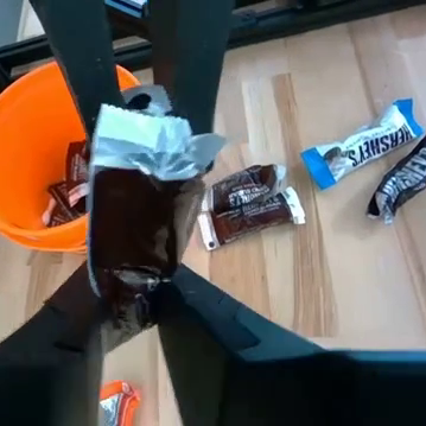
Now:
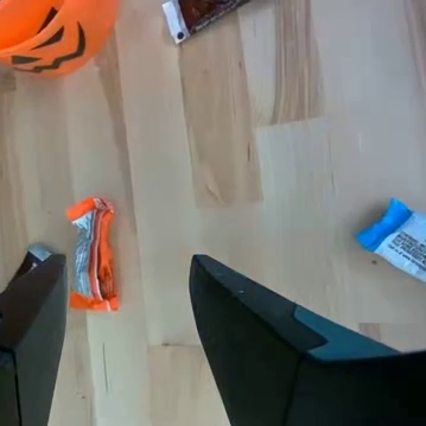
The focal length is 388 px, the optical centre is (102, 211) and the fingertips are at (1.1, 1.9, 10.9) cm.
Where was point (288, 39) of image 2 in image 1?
[305, 263]
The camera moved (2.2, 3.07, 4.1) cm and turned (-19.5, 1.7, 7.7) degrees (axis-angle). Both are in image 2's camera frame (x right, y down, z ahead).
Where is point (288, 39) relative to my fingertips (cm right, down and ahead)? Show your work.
In image 1: (305, 263)
Lens distortion: small
Corrected for the turn = (305, 263) rotated by (19.5, -1.7, -7.7) degrees = (291, 103)
Disparity in y = 103 - 39 = 64 px
Pixels from centre = 103 - 211 = -108 px
Depth = (focal length * move down - pixels from centre * move ahead) / disparity = (388 * 3.07 - (-108) * 4.1) / 64 = (1191.16 - (-442.8)) / 64 = 1633.96 / 64 = 25.5 cm
Right of the camera ≈ 12.4 cm
Down from the camera ≈ -11.4 cm
Offset = (right, down, depth) - fingertips = (12.4, -11.4, 25.5) - (1.1, 1.9, 10.9) = (11.3, -13.3, 14.6) cm
Between the fingers? no
